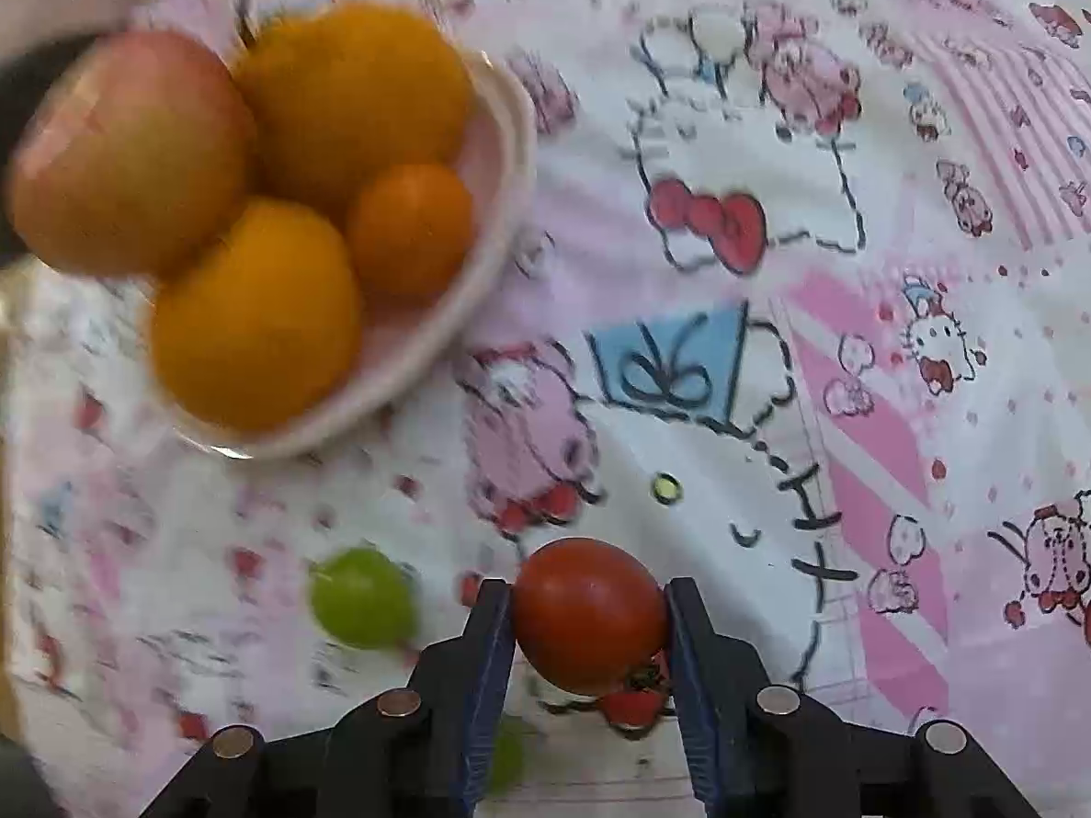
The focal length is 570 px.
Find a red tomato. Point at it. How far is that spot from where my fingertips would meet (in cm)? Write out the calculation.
Where the fingertips would meet: pixel (592, 608), depth ≈ 12.9 cm
Red tomato: pixel (588, 611), depth ≈ 10.9 cm
Ahead = object depth - fingertip depth = 10.9 - 12.9 = -2.0 cm
Right of the fingertips ≈ -0.1 cm
Down from the fingertips ≈ -0.5 cm
Distance = sqrt(ahead^2 + right^2 + down^2) = sqrt((-2.0)^2 + (-0.1)^2 + (-0.5)^2) = 2.1 cm
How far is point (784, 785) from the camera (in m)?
0.061
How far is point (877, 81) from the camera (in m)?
0.160
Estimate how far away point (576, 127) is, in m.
0.192
